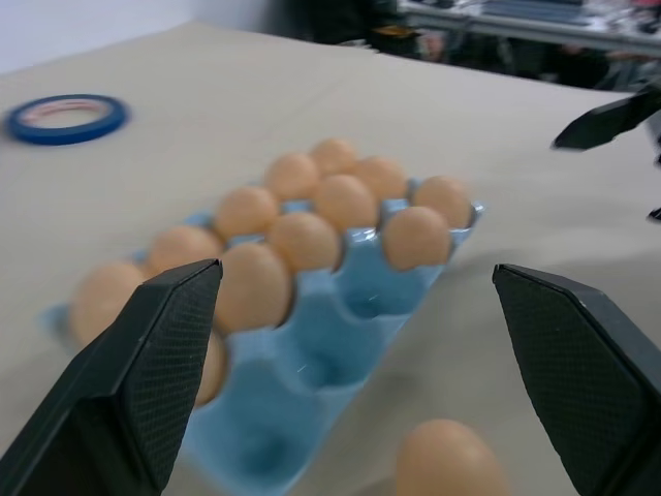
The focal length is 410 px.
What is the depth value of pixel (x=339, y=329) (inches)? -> 7.7 in
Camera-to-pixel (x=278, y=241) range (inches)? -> 8.8 in
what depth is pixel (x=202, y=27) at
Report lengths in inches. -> 32.3 in
